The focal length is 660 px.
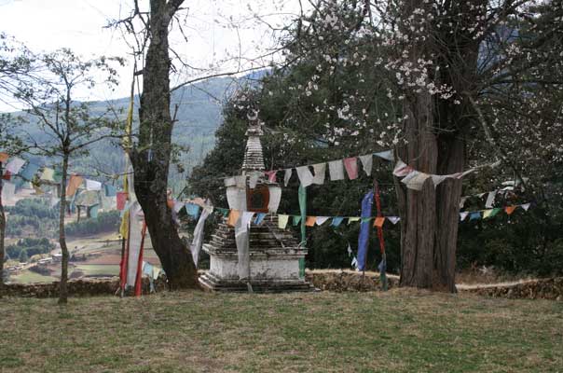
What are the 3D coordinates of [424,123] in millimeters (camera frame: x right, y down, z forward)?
(2653, -1166, 12328)

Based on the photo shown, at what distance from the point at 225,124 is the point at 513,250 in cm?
1191

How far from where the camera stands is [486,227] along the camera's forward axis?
23172 mm

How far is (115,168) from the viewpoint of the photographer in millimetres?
17938

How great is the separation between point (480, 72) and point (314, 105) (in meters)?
12.4

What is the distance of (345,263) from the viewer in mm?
24891

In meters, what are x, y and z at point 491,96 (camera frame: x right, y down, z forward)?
(4.05, -1.74, 12.83)

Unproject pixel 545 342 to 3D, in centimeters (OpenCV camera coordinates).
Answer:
(302, 179, 761)

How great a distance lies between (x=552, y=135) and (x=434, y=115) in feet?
8.47

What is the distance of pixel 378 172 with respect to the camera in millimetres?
24375

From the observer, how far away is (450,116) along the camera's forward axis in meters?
12.6

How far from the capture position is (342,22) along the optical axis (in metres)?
10.2

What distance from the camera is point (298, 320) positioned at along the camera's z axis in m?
8.84

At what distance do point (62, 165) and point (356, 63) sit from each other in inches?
192

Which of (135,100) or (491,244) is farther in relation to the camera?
(491,244)

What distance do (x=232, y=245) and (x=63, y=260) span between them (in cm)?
759

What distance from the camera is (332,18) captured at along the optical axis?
33.7 feet

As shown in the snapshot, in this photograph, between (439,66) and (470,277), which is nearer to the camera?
(439,66)

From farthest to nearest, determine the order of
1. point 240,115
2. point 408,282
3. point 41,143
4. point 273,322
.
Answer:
point 240,115
point 408,282
point 41,143
point 273,322

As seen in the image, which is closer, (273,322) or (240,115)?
(273,322)

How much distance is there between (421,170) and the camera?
1241 centimetres

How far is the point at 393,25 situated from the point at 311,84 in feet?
5.34

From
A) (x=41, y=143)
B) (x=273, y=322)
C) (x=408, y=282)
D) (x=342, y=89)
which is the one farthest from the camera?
(x=342, y=89)
